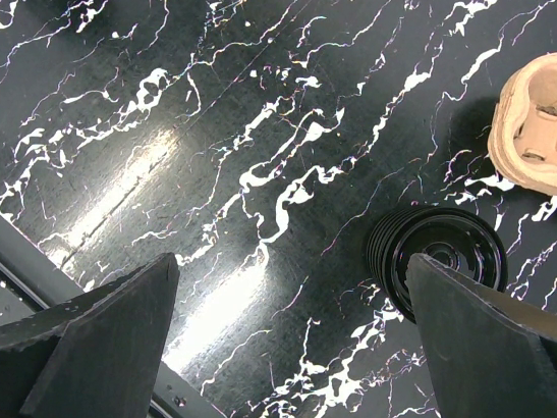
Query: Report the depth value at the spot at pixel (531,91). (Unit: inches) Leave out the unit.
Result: 13.1
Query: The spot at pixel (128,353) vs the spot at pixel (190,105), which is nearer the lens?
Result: spot at pixel (128,353)
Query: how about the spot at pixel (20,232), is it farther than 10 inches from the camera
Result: Yes
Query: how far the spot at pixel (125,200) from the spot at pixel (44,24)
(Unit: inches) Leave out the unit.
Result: 7.3
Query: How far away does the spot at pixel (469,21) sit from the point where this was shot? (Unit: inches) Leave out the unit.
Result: 15.0
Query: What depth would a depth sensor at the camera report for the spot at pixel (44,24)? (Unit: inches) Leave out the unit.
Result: 15.2
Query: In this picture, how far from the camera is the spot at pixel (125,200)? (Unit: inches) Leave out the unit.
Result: 14.9
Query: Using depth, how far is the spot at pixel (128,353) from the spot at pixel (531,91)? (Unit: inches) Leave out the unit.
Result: 14.6
